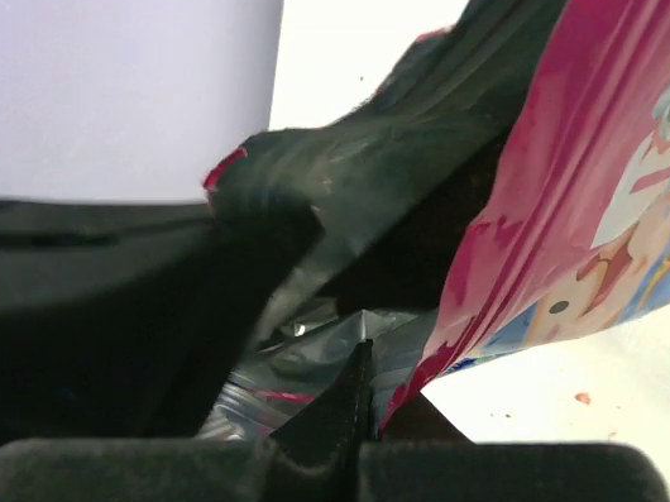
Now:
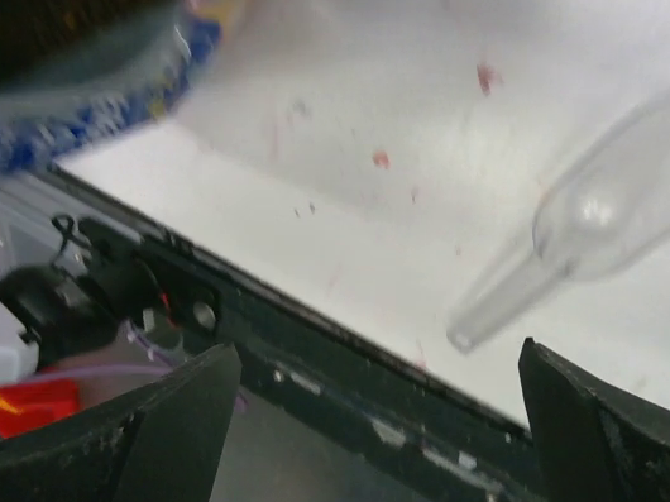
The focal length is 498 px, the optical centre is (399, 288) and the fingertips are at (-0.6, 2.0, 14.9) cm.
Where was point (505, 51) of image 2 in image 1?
out of view
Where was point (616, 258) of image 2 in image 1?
out of view
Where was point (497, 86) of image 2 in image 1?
out of view
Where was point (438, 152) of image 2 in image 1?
[642, 408]
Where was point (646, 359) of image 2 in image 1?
out of view
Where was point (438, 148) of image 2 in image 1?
[642, 405]
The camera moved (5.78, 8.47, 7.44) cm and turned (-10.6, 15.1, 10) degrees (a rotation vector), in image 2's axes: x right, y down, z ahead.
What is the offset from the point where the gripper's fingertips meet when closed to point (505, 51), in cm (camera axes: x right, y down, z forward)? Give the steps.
Same point in image 1: out of view, so can't triangulate
Estimated depth: about 28.7 cm
Right of the camera: about 6.2 cm
Down from the camera: about -13.8 cm
From the fingertips = (right, down, depth) - fingertips = (6.2, -13.8, 28.7) - (-0.6, 2.0, 14.9) = (6.8, -15.8, 13.8) cm
If I closed now, would that point be between the fingertips? no
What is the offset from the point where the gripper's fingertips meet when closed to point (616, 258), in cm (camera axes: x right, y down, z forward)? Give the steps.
Same point in image 1: out of view, so can't triangulate
Estimated depth: about 30.9 cm
Right of the camera = (x - centre x) * depth / focal length = (616 - 399) * 30.9 / 498 = 13.5 cm
Down from the camera = (y - centre y) * depth / focal length = (258 - 288) * 30.9 / 498 = -1.9 cm
From the fingertips = (right, down, depth) - fingertips = (13.5, -1.9, 30.9) - (-0.6, 2.0, 14.9) = (14.1, -3.9, 16.0) cm
If I closed now, would that point be between the fingertips? no
